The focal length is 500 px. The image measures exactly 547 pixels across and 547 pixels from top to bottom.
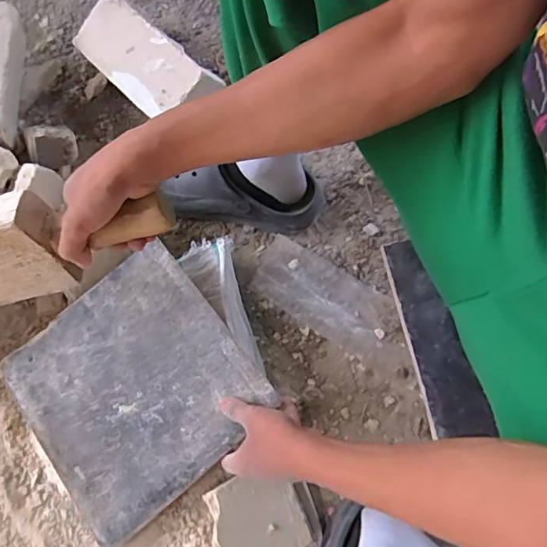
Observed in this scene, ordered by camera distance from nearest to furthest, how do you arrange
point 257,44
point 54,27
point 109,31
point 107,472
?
point 257,44 < point 107,472 < point 109,31 < point 54,27

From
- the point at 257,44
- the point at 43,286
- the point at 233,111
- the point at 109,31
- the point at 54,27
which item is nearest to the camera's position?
the point at 233,111

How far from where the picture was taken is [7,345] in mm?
647

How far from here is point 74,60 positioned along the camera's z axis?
0.76m

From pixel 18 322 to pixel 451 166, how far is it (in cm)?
56.9

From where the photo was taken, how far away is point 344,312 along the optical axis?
2.229ft

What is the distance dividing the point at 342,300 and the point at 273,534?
279 mm

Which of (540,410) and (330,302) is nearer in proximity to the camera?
(540,410)

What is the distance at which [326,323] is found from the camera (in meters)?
0.68

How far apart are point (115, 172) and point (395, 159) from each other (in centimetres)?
24.7

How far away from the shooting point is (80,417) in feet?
1.90

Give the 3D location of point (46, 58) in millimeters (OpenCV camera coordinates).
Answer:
(-376, -355, 758)

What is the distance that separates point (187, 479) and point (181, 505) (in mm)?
43

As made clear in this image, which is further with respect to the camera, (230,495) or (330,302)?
(330,302)

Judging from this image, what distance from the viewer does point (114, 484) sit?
56.4 centimetres

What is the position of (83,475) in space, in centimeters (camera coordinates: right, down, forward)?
(-20.9, 21.6, 56.6)

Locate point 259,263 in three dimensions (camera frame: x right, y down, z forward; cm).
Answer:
(-2.1, -1.7, 69.1)

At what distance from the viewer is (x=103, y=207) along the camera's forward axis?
0.40 m

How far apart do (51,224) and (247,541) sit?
38.7cm

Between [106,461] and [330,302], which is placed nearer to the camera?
[106,461]

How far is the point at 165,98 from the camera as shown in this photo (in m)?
0.66

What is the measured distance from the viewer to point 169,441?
0.57m

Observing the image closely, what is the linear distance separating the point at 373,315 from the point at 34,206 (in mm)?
441
